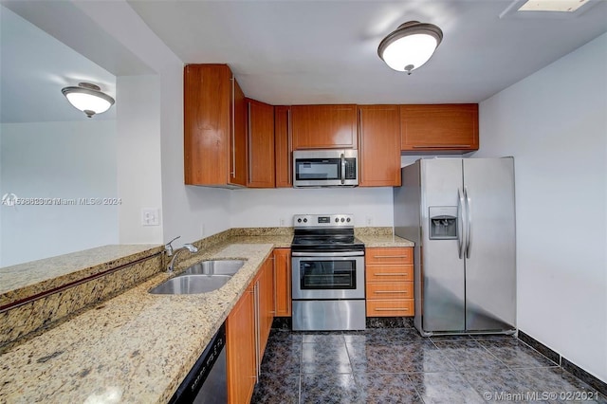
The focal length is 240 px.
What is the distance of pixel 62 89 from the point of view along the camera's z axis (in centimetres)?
219

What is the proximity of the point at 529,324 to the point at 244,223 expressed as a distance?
309cm

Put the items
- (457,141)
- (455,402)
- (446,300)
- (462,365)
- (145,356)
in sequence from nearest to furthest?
(145,356) < (455,402) < (462,365) < (446,300) < (457,141)

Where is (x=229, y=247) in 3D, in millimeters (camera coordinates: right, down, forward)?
(-716, 442, 2285)

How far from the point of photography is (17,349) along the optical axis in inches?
29.4

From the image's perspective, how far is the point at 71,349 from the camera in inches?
29.4

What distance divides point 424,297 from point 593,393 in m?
1.12

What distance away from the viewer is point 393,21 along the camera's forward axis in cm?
145

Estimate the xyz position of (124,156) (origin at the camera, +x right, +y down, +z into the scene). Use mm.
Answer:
(-1172, -295, 1559)

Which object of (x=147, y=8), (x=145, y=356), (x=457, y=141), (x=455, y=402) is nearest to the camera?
(x=145, y=356)

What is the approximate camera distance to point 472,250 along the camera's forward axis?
2285 mm

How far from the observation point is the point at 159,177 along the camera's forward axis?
1562 mm

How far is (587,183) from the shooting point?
1.71m

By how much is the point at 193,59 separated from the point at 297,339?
104 inches

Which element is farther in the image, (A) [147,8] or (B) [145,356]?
(A) [147,8]

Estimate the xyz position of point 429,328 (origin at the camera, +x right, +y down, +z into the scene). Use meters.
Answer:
(1.22, 1.23, 2.31)

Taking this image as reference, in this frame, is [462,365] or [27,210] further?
[27,210]

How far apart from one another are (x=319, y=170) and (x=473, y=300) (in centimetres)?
200

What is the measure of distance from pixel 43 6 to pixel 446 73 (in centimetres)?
259

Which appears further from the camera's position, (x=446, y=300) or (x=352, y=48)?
(x=446, y=300)

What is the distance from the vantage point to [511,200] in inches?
90.2

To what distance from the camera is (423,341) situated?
7.47 feet

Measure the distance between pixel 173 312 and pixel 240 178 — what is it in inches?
56.5
